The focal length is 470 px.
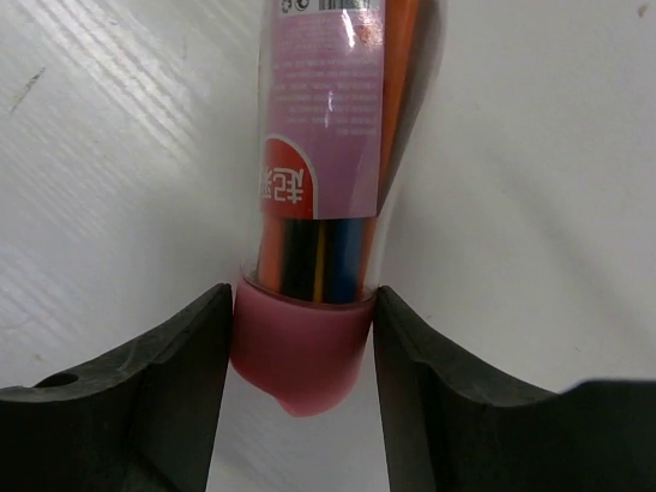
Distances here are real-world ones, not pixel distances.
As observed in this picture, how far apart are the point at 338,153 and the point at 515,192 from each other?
8.7 centimetres

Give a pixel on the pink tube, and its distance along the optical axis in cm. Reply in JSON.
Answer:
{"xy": [331, 132], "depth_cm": 11.3}

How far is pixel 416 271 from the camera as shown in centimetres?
17.1

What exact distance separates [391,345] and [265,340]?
40 mm

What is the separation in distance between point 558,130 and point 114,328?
16.9 centimetres

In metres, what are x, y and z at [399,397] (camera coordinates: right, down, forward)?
(0.014, 0.029, 0.092)

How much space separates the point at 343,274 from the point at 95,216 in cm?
8.1

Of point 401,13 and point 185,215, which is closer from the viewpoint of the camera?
point 401,13

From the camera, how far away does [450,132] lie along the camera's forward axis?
0.529 ft

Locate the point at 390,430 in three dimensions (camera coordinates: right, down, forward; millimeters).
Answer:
(14, 41, 106)

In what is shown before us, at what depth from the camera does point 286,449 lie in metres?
0.178

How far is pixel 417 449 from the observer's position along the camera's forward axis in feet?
0.249

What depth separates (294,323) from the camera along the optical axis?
125 mm

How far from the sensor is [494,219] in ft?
0.565

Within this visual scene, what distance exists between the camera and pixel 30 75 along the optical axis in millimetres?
133

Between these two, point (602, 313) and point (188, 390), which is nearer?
point (188, 390)

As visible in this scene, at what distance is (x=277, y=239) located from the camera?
0.406 ft

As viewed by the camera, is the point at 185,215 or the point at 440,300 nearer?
the point at 185,215
